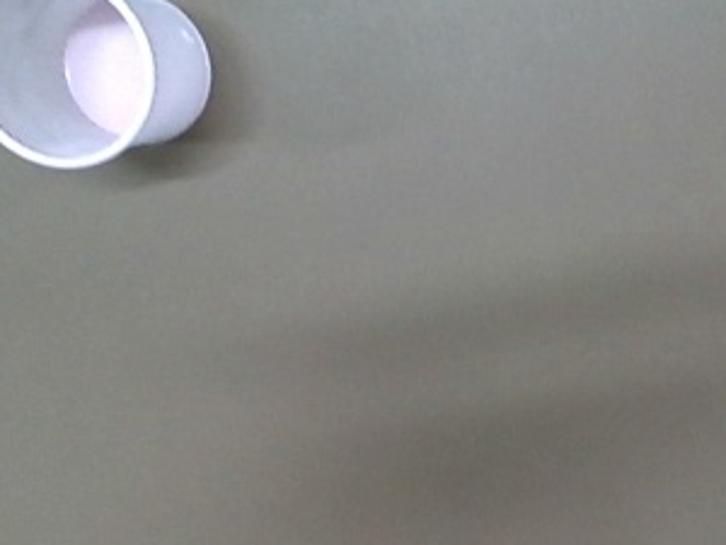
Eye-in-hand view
Between the spot at (136, 410) and the spot at (528, 39), what's closest to the camera?
Answer: The spot at (528, 39).
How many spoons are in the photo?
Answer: None
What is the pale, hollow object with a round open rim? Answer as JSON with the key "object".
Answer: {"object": "cup"}
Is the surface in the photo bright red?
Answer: No, it is greyish.
distance camera the light pink cup @ (81, 66)
Answer: 55.0 cm.
